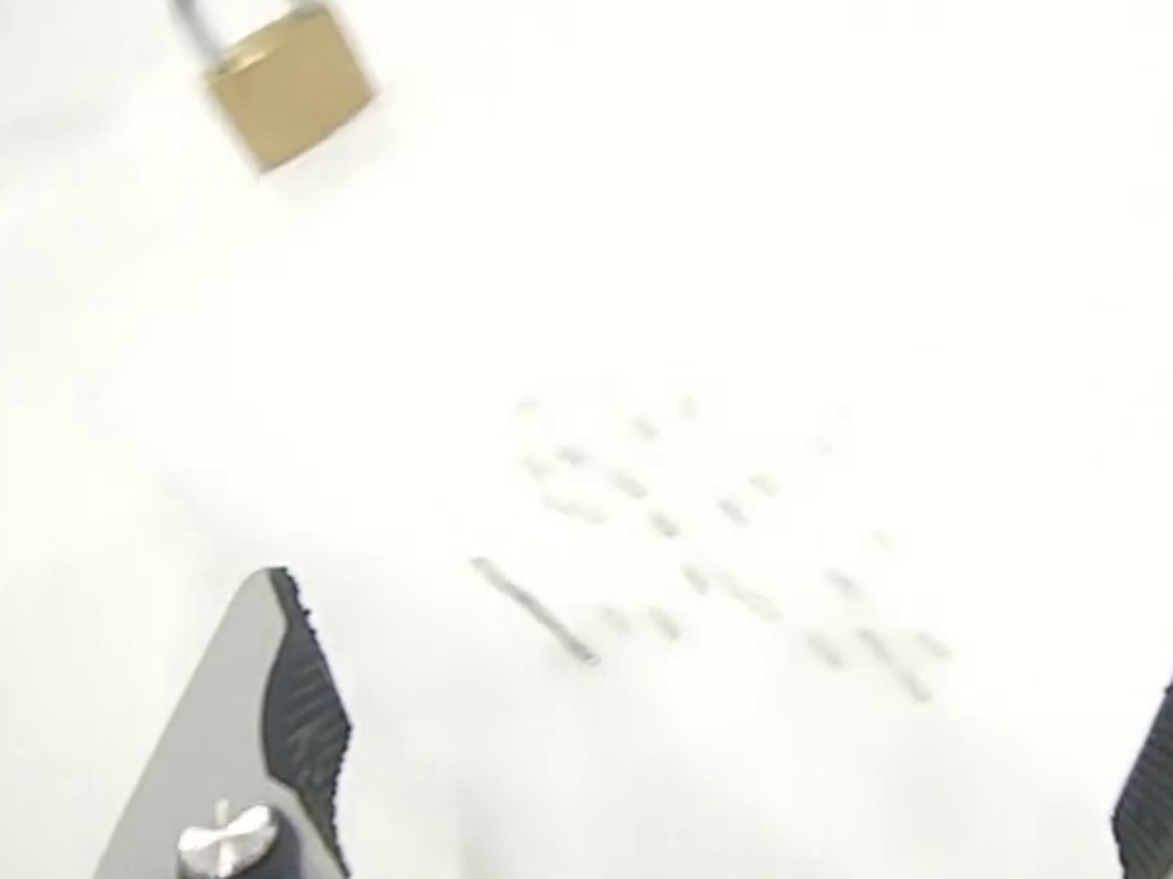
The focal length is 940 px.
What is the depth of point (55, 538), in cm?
23.1
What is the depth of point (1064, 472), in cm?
21.5
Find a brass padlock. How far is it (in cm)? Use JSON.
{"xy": [293, 78], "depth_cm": 27.0}
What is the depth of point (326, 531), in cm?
22.4
